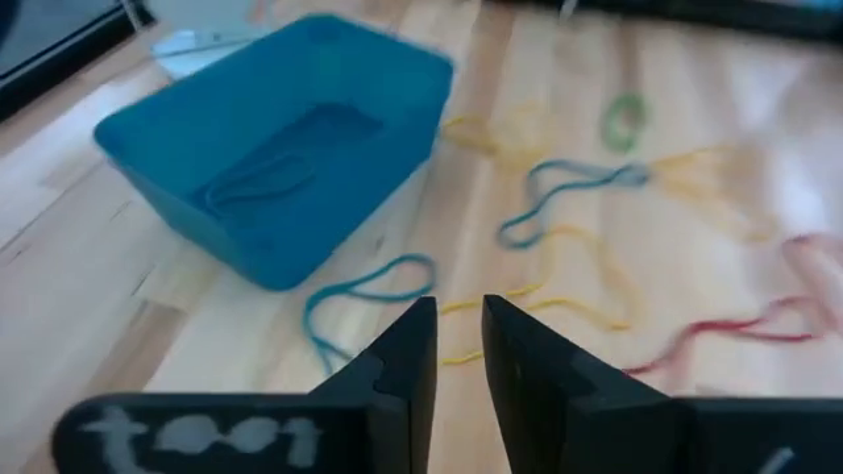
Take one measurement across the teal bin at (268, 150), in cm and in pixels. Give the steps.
Real span ~ 13.9 cm
Edges: (225, 58), (373, 208)
Span in pixels = sqrt((373 - 225)**2 + (208 - 58)**2) = 211 px
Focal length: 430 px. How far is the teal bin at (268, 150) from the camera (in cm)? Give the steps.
Depth = focal length * real span / span in pixels = 430 * 13.9 / 211 = 28.3 cm
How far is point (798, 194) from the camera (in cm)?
31.6
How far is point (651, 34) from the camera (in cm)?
47.1
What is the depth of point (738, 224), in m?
0.29
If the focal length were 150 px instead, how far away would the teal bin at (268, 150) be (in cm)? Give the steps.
Depth = focal length * real span / span in pixels = 150 * 13.9 / 211 = 9.9 cm
